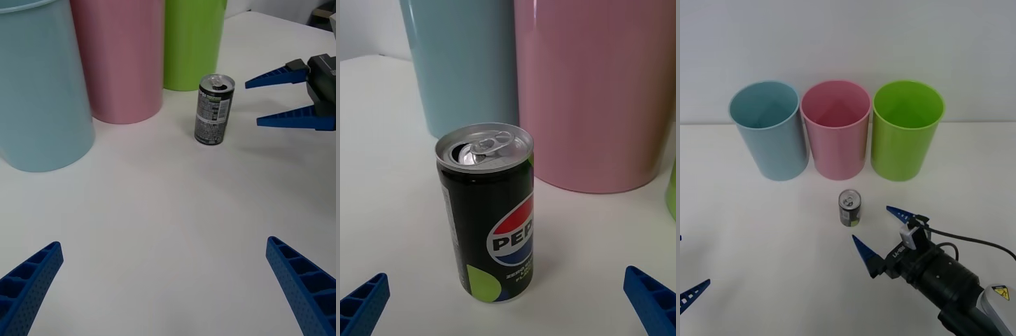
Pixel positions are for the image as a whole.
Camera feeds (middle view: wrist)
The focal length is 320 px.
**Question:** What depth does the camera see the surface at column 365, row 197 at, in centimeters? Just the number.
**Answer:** 30.4

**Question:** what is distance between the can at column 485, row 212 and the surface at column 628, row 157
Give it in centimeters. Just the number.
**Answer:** 16.7

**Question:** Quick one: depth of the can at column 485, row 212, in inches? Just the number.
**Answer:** 6.2

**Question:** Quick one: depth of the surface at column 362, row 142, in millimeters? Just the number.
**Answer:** 406

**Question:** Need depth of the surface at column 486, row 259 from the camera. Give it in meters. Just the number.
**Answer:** 0.174

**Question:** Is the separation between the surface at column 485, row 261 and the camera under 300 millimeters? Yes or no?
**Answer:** yes

